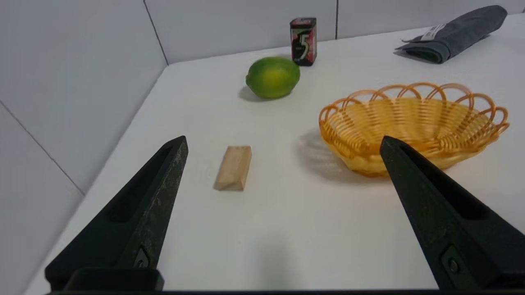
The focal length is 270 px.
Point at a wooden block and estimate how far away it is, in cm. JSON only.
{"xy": [233, 168], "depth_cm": 30.7}
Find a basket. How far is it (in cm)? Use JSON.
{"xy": [412, 125], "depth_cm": 31.6}
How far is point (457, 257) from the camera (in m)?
0.075
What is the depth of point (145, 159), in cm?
37.4
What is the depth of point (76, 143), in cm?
34.4
